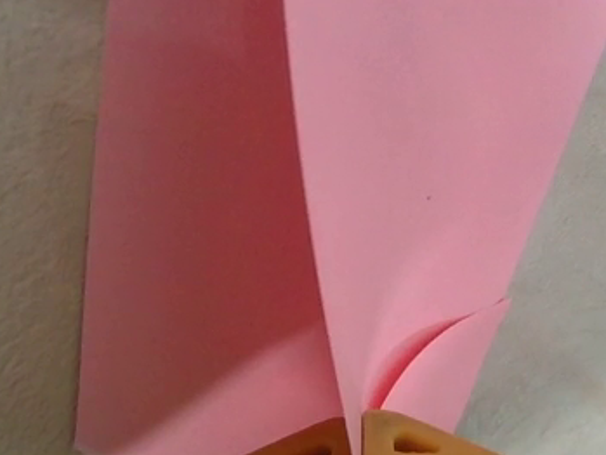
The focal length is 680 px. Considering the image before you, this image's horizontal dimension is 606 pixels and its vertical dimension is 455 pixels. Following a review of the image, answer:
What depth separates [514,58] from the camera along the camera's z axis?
0.358 feet

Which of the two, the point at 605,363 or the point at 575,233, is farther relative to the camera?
the point at 605,363

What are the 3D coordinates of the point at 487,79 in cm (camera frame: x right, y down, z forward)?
(3.0, -2.4, 10.7)

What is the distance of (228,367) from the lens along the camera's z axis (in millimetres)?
98

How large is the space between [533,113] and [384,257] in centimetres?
4.1

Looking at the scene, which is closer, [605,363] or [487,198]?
[487,198]

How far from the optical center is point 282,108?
8.2 cm

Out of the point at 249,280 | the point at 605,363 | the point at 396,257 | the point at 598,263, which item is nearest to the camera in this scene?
the point at 249,280

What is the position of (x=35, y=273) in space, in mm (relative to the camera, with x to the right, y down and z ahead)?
(-29, 5, 75)

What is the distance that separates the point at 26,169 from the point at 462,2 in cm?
6.2

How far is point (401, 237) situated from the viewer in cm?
11.2

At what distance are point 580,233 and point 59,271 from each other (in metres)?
0.132

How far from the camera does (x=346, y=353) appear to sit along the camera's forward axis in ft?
0.383

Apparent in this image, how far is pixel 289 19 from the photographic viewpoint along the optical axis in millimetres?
76

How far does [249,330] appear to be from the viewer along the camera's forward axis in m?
0.097

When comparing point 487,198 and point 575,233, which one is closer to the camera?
point 487,198

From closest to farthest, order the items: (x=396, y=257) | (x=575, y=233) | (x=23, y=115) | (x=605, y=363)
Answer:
(x=23, y=115), (x=396, y=257), (x=575, y=233), (x=605, y=363)

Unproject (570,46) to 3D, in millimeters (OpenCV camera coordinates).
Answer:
(49, -33, 119)

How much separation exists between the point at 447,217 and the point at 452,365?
0.047m

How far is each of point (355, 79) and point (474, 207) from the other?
48 mm

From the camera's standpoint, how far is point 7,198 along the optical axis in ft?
0.226

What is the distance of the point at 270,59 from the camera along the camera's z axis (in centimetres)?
7.7

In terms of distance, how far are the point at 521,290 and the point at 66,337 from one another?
11.2cm
